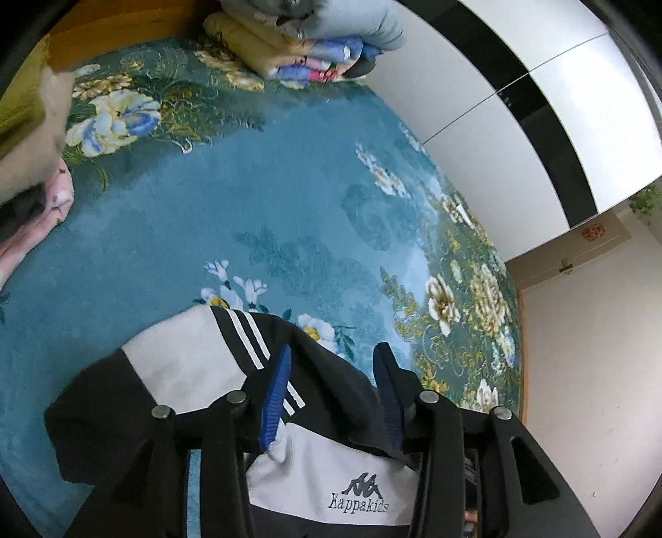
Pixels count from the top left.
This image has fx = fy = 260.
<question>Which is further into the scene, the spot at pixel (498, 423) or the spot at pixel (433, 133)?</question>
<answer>spot at pixel (433, 133)</answer>
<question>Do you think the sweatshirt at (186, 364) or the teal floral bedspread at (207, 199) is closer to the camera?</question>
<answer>sweatshirt</answer>
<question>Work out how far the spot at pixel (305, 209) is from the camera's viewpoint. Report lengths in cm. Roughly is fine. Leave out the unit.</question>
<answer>44</answer>
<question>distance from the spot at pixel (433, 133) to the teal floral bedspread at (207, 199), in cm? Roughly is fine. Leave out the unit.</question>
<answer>142</answer>
